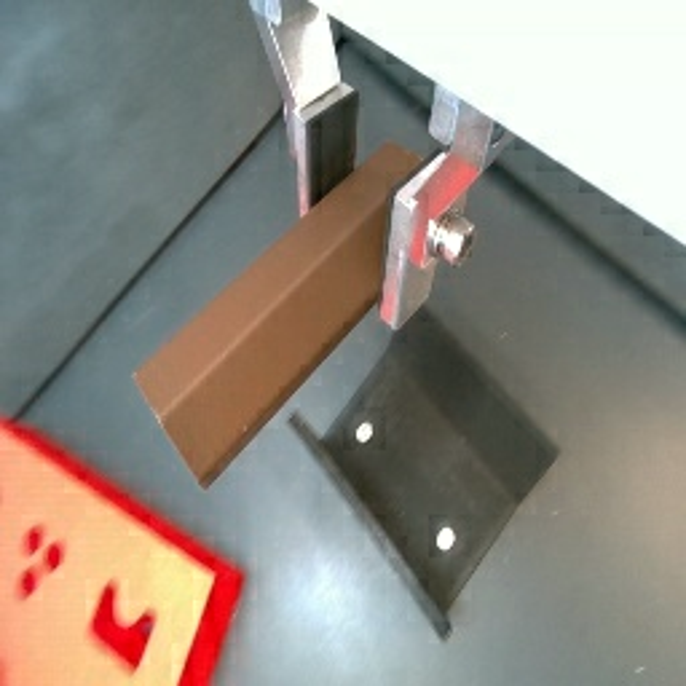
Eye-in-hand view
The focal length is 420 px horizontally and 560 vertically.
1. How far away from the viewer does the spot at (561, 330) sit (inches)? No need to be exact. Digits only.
12
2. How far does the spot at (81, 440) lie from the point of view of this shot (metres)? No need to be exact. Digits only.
0.36
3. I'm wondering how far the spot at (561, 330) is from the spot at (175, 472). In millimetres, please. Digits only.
304
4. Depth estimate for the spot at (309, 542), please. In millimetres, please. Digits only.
298
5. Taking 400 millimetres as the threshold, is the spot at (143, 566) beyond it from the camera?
No.
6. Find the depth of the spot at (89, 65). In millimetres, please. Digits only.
337
